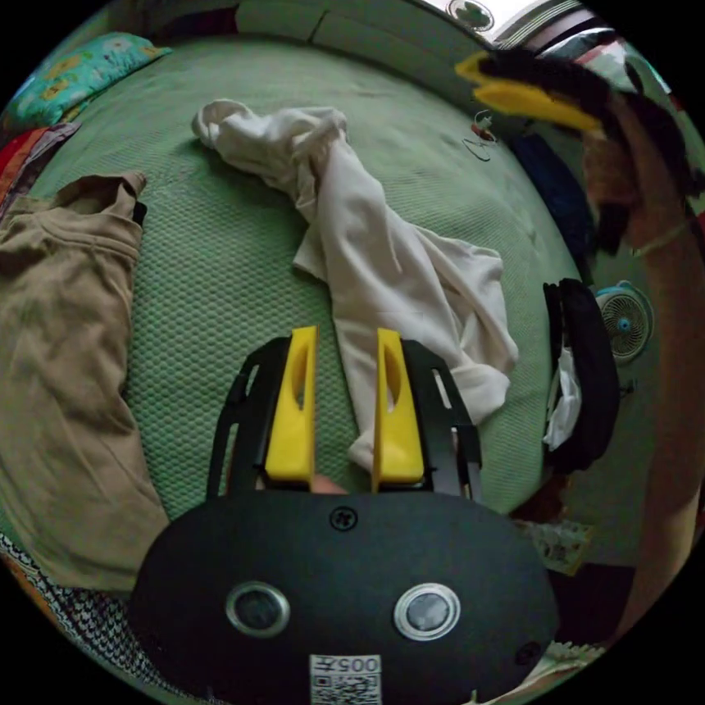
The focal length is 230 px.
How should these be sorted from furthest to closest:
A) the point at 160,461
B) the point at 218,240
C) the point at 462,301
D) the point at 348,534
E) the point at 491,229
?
the point at 491,229 > the point at 462,301 > the point at 218,240 > the point at 160,461 > the point at 348,534

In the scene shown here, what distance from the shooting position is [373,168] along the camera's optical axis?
0.280 metres

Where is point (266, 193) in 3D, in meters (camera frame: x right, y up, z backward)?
(-0.094, 0.173, -0.204)

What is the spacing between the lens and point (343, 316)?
0.707 feet

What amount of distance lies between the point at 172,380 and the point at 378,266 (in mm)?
220

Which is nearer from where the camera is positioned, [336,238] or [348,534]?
[348,534]

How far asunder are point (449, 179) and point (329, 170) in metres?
0.332

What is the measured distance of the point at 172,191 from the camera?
0.525 ft

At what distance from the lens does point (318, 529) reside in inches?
1.79

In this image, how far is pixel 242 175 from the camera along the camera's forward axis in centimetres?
19.5

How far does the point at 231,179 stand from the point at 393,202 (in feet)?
0.700

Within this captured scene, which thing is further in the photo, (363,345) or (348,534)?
(363,345)

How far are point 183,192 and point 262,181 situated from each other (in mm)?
90

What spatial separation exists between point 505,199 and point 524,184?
44.9cm

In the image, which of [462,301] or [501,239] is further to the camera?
[501,239]

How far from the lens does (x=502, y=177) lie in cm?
54.4

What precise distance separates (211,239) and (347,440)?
9.03 inches

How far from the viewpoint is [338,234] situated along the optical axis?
0.203m

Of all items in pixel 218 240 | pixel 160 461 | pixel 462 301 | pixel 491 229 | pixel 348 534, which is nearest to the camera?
pixel 348 534

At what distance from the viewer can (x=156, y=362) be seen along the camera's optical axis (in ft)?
0.474

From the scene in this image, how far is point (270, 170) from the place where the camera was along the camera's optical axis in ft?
0.634

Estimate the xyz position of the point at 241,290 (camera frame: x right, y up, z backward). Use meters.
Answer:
(-0.097, 0.054, -0.183)

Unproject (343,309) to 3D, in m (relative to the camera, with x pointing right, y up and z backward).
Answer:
(-0.008, 0.041, -0.215)
